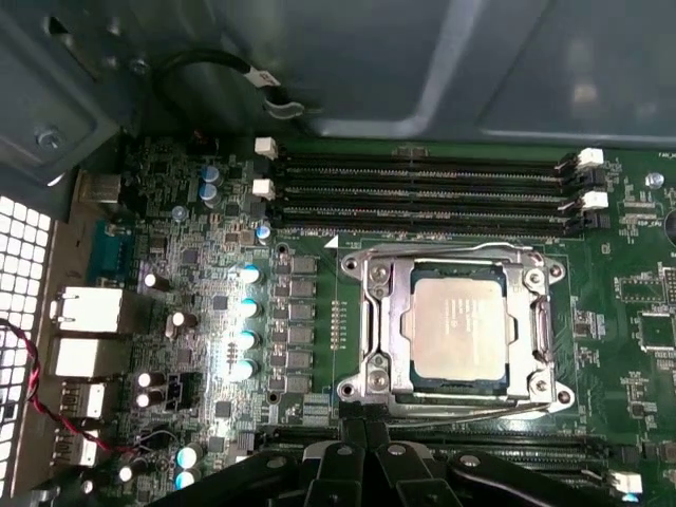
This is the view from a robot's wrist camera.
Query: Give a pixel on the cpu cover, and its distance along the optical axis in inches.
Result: (386, 318), 7in
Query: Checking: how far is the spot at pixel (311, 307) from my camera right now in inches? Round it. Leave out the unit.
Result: 7
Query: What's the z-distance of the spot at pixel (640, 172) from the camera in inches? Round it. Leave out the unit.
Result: 8
